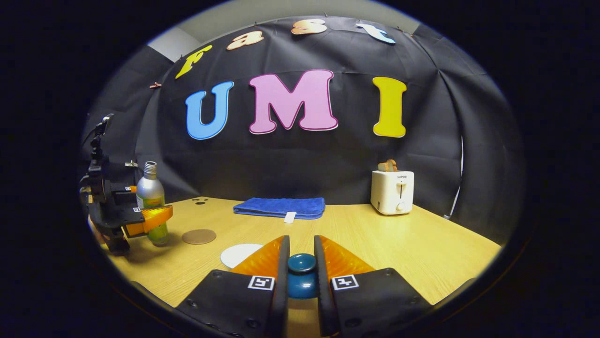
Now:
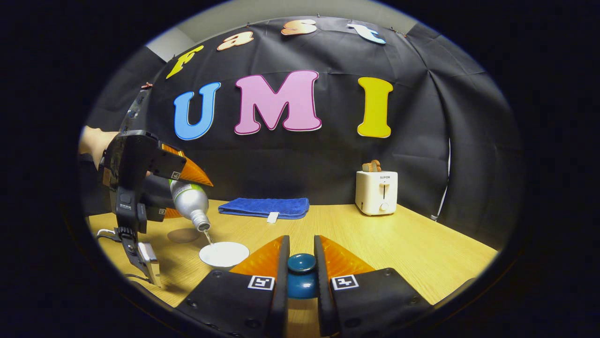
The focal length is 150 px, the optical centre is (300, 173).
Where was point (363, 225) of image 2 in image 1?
[380, 225]
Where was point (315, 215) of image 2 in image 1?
[331, 215]
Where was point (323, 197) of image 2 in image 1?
[339, 197]
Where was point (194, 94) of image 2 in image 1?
[206, 93]
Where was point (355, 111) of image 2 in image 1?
[370, 110]
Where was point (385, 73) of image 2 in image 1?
[397, 73]
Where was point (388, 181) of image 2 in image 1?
[405, 181]
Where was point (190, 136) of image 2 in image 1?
[203, 135]
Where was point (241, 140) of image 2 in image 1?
[256, 139]
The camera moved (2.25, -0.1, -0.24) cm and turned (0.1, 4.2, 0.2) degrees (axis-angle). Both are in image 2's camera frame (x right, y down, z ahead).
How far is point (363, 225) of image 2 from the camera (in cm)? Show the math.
Match in image 1: (380, 225)
Lens distortion: too large to triangulate
Depth by eye ≈ 38.8 cm
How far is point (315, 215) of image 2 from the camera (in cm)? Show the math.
Match in image 1: (331, 215)
Lens distortion: too large to triangulate
Depth by eye ≈ 52.5 cm
